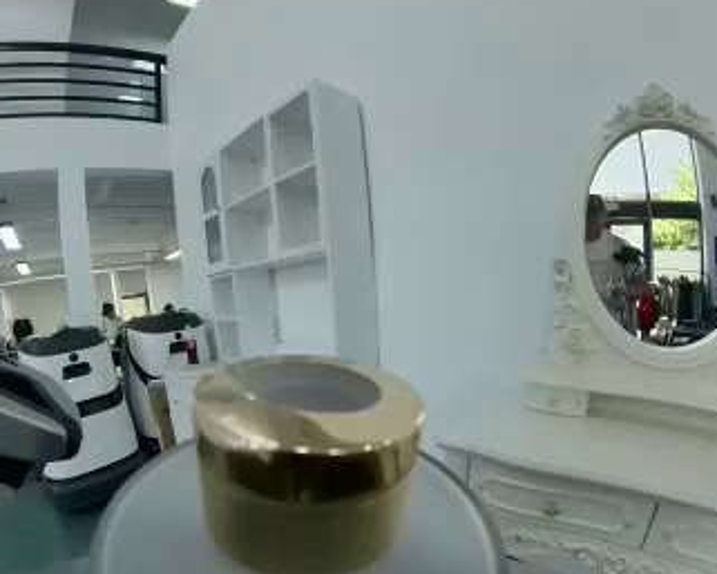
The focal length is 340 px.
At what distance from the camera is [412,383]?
1.318 metres

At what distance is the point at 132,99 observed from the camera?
2677 millimetres

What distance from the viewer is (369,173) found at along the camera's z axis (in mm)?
1408

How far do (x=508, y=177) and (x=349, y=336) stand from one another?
756 mm

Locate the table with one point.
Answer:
(677, 496)

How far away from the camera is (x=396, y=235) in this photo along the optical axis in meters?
1.352

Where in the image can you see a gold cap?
[309, 465]

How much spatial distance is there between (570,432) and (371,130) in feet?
4.102

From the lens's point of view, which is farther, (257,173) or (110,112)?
(110,112)

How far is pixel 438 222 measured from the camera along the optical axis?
4.063 feet

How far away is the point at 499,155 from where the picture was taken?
1.088 meters

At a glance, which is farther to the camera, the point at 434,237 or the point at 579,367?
the point at 434,237

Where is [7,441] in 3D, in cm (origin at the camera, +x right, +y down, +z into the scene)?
(-19.6, 7.1, 11.5)

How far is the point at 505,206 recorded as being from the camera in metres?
1.085

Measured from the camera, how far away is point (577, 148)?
0.932 metres

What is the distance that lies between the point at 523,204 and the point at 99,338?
2145mm

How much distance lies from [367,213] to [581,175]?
0.764 m

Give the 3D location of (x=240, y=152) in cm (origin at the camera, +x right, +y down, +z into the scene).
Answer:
(-56.4, -69.3, 166.6)

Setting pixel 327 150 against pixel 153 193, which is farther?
pixel 153 193
